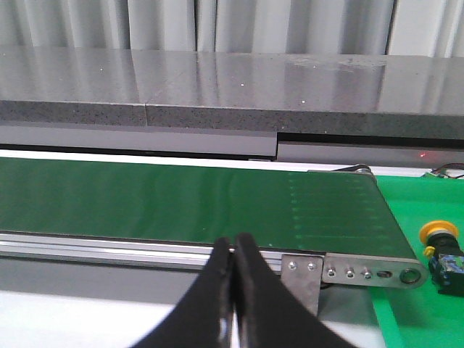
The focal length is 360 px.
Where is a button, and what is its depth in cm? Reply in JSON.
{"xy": [442, 249], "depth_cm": 36.2}
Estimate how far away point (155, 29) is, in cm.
121.0
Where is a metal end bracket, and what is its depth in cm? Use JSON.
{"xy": [362, 270], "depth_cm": 29.0}
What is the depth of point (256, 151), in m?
0.623
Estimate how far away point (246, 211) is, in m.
0.351
